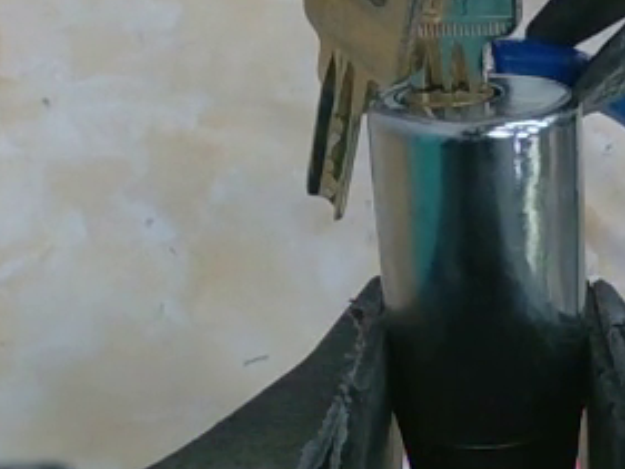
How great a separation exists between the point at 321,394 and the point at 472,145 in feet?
0.098

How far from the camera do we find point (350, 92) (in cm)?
11.5

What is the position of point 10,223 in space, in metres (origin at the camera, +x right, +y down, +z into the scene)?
(-0.089, -0.004, 0.313)

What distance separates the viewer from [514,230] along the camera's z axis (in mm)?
103

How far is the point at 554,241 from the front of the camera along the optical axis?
10.5cm

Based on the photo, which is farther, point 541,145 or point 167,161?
point 167,161

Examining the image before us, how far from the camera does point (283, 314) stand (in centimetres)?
31.1

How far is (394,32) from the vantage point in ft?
0.346

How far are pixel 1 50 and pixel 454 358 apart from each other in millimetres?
269

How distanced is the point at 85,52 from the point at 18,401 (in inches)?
4.75

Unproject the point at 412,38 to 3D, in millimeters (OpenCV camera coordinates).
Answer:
(11, -22, 105)

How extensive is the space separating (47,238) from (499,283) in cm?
23.0

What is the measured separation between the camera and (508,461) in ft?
0.370

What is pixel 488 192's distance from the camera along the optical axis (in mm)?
101

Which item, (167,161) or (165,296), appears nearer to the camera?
(165,296)

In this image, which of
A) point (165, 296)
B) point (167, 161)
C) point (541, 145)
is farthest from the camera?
point (167, 161)

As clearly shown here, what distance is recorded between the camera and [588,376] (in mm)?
113

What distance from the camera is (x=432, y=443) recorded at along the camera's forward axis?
0.116 m

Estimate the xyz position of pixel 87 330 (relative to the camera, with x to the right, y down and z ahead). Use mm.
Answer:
(-64, 28, 302)

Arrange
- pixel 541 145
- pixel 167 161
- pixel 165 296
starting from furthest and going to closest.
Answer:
pixel 167 161
pixel 165 296
pixel 541 145
